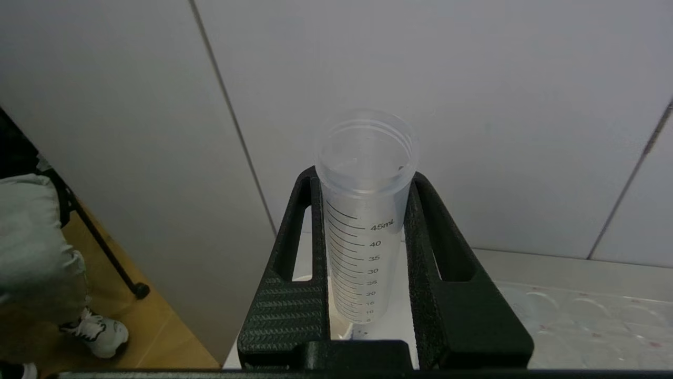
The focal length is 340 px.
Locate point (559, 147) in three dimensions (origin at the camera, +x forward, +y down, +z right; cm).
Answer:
(31.9, -3.8, 21.5)

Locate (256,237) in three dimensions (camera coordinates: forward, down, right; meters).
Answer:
(0.569, 0.084, -0.129)

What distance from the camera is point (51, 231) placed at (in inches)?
38.30

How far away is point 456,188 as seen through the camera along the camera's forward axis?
1.255ft

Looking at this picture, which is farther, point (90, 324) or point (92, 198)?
point (90, 324)

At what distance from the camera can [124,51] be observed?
382 mm

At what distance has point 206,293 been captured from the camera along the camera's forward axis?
31.49 inches

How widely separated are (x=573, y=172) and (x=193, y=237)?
0.59 meters

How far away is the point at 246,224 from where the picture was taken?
55.4 centimetres

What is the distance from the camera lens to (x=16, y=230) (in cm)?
92.2

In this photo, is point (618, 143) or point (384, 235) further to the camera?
point (618, 143)

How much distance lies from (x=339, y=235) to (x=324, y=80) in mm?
245

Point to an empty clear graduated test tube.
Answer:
(363,236)

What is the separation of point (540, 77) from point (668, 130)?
0.386 feet

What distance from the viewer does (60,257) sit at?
94.5 cm

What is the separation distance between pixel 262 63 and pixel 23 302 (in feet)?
3.58

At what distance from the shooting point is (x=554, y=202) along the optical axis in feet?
1.18

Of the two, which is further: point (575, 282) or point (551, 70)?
point (575, 282)
